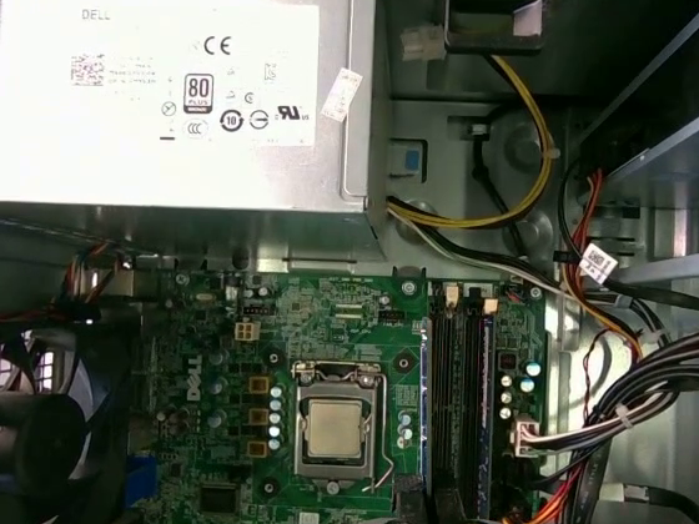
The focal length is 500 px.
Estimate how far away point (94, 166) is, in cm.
14.7
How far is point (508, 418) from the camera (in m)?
0.274
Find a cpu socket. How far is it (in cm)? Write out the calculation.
Position in the image: (337, 404)
Opposite edges: (330, 480), (343, 373)
Span in the image = √((343 - 330)² + (480 - 373)²) = 108 px
True span ≈ 6.1 cm
Distance from the camera = focal length × true span / span in the image = 500 × 6.1 / 108 = 28.2 cm
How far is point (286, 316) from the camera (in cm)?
28.5
